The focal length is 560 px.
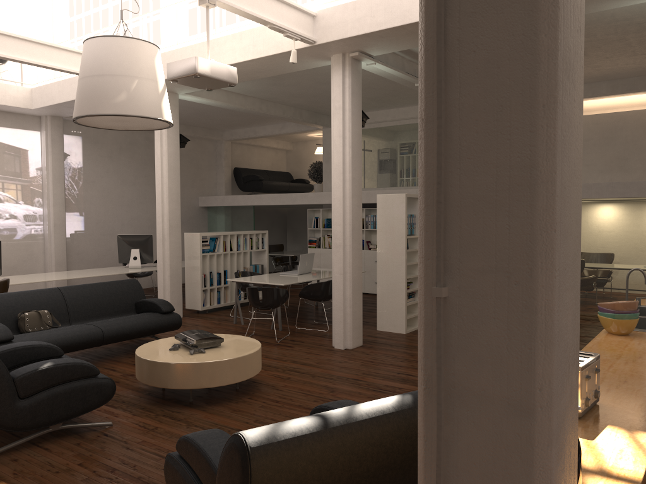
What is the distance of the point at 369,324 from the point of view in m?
11.7

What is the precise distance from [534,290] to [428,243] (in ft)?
1.11

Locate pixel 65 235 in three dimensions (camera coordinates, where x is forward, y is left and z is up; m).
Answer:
(15.33, 7.06, 0.18)

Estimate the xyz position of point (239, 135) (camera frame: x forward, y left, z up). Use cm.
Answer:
(1956, 292, 374)

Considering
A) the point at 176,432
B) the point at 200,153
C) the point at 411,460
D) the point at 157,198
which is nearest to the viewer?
the point at 411,460

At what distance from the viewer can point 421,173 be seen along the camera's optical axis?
174 centimetres

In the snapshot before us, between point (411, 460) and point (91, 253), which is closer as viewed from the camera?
point (411, 460)

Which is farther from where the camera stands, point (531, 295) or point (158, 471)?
point (158, 471)

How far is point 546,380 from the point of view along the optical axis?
1.55 m

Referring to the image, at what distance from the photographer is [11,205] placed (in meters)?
14.5

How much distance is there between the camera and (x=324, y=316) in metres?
12.8

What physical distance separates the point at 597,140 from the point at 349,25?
8.02m

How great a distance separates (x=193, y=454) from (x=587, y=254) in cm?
1139

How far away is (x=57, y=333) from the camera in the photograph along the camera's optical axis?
8.21 m

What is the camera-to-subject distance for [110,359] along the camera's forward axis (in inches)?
354

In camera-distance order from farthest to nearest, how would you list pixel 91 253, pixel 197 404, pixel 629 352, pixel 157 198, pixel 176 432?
pixel 91 253, pixel 157 198, pixel 197 404, pixel 176 432, pixel 629 352

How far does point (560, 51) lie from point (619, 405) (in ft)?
8.35

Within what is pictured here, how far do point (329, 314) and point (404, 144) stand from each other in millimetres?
5815

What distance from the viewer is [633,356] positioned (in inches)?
174

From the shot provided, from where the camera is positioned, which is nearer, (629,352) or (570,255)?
(570,255)

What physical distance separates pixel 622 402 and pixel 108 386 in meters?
4.90

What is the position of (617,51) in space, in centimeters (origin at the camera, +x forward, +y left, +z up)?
(1049, -552, 357)

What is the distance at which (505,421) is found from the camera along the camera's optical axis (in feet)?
5.23
